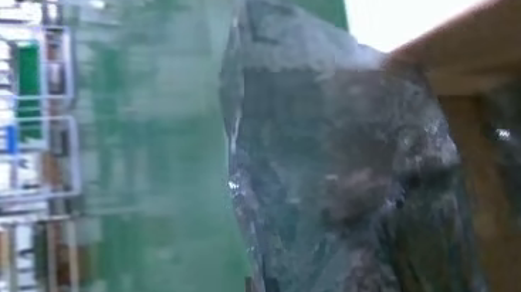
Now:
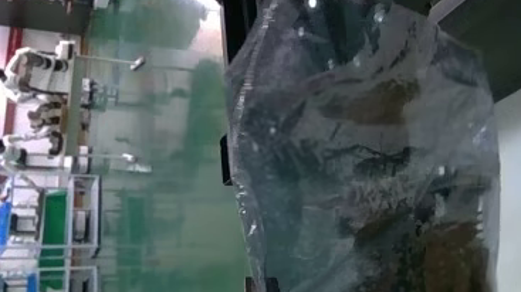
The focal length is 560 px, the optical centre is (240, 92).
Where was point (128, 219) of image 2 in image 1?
[103, 70]
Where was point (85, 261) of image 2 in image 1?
[63, 111]
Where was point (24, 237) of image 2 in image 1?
out of view
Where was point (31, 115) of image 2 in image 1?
out of view
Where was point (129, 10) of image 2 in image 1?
out of view
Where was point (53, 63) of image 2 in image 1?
out of view
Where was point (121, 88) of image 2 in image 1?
out of view
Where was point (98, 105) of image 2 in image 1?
out of view
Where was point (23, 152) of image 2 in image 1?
out of view
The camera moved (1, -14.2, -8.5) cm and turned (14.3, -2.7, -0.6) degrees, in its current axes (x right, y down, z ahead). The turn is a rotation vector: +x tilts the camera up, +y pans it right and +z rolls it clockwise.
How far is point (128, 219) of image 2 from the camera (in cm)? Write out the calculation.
In image 1: (103, 70)
Lens distortion: small
Without the rotation = (103, 70) rotated by (-14.3, 2.7, 0.6) degrees = (128, 210)
Parallax in y = 210 - 219 = -9 px, too small to triangulate
Estimated depth ≈ 522.2 cm
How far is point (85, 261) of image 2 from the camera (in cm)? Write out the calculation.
In image 1: (63, 111)
Lens distortion: small
Without the rotation = (63, 111) rotated by (-14.3, 2.7, 0.6) degrees = (84, 252)
Parallax in y = 252 - 261 = -9 px, too small to triangulate
Estimated depth ≈ 621.3 cm
